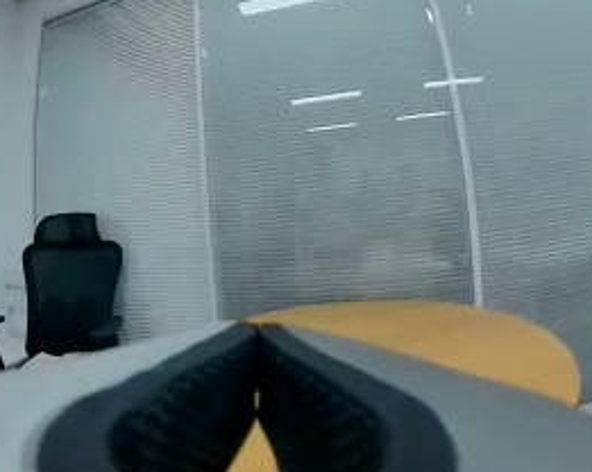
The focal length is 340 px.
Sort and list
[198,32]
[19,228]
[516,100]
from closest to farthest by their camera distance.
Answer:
1. [516,100]
2. [198,32]
3. [19,228]

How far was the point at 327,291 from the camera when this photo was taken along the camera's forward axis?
56.98 inches

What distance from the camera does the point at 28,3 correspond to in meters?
1.494

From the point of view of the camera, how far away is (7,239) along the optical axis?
1.641 metres

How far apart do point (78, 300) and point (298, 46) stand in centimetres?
153.8

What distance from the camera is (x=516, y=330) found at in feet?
2.923

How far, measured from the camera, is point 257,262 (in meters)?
1.476

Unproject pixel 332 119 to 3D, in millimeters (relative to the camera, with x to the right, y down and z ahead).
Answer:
(157, -477, 1356)

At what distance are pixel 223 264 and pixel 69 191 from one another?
93.7 centimetres

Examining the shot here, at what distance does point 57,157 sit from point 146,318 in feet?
3.229

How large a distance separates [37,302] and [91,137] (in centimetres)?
86.5

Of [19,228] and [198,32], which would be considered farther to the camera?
[19,228]

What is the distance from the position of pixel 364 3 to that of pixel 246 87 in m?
0.655

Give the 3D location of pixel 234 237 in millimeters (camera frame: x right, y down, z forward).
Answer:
(-263, 9, 1478)

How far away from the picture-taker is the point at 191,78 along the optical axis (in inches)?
55.70

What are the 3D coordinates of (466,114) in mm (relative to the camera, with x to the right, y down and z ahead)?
(706, -465, 1274)

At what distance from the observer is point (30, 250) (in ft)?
4.625

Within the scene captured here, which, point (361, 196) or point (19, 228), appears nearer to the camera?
point (361, 196)

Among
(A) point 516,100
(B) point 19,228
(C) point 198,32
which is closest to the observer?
(A) point 516,100

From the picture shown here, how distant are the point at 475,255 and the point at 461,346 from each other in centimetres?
59.8

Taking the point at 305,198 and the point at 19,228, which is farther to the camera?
the point at 19,228

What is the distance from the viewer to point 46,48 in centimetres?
151.3

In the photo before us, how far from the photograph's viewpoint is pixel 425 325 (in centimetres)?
104.7
